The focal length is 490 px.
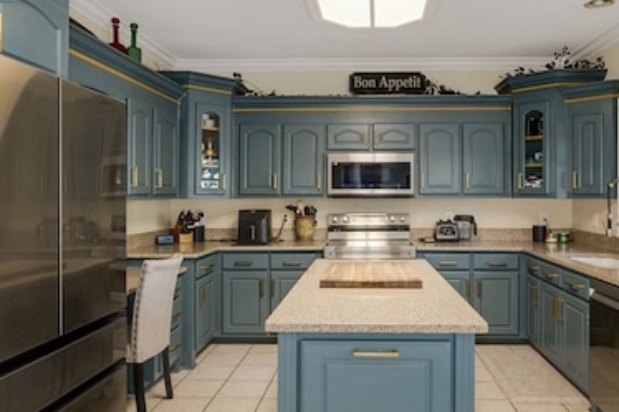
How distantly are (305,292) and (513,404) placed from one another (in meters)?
1.83

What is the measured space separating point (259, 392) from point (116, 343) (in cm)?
157

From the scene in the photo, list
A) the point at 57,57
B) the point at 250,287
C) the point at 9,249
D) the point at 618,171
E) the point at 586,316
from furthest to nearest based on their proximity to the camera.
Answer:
the point at 250,287 > the point at 618,171 > the point at 586,316 > the point at 57,57 > the point at 9,249

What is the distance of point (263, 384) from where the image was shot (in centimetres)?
363

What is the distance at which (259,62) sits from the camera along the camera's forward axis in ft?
16.3

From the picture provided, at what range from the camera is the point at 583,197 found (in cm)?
391

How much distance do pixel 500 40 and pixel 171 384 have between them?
373 cm

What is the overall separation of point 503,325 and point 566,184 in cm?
136

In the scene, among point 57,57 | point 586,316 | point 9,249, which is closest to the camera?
point 9,249

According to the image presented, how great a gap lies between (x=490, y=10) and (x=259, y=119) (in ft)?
7.72

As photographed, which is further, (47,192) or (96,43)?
(96,43)

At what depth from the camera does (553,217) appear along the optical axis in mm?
4631

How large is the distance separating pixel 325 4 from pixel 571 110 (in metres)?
2.78

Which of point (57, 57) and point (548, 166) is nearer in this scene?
point (57, 57)

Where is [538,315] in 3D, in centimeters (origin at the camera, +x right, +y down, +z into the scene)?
(190, 90, 386)

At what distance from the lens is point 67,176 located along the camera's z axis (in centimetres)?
183

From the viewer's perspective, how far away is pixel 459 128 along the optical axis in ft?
14.8

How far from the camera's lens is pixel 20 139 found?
162cm

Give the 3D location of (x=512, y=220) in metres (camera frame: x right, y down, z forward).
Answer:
(2.07, 0.15, 4.77)

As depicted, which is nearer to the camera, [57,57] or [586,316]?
[57,57]

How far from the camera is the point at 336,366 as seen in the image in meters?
1.80

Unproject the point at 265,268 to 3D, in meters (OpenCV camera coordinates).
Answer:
(-0.36, 0.56, 4.50)

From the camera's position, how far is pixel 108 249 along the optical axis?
81.5 inches
